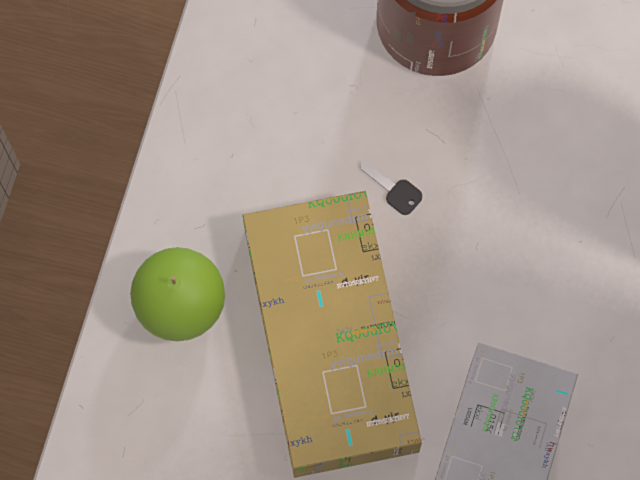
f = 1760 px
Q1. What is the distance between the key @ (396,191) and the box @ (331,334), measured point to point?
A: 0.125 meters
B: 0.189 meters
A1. A

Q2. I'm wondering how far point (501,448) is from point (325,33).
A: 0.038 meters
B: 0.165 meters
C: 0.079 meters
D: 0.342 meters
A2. D

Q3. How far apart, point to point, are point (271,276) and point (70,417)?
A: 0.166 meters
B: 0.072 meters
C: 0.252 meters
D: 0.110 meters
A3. A

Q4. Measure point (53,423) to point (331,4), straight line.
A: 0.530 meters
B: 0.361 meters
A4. B

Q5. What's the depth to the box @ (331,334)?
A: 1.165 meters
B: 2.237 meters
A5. A

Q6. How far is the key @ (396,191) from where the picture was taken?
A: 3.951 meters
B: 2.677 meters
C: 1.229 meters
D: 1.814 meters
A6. C

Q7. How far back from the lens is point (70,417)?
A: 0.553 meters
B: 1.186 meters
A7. B

